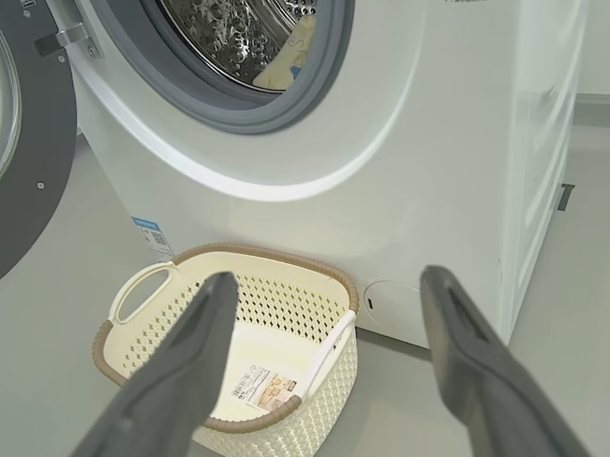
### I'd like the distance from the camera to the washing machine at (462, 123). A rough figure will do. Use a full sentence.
Looking through the camera, the washing machine at (462, 123) is about 335 millimetres away.

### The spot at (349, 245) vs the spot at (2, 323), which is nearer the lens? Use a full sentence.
Between the spot at (349, 245) and the spot at (2, 323), the one closer to the camera is the spot at (349, 245).

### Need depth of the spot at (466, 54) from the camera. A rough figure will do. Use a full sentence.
Seen from the camera, the spot at (466, 54) lies at a depth of 302 millimetres.

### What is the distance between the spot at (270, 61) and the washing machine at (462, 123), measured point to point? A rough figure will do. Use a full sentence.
In the real scene, the spot at (270, 61) and the washing machine at (462, 123) are separated by 369 millimetres, point to point.

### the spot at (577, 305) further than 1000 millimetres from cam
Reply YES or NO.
NO

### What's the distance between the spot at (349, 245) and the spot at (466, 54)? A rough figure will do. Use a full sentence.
The distance separating the spot at (349, 245) and the spot at (466, 54) is roughly 245 millimetres.

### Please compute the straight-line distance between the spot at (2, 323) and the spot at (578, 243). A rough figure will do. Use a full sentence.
Measured in 3D, the distance from the spot at (2, 323) to the spot at (578, 243) is 947 millimetres.

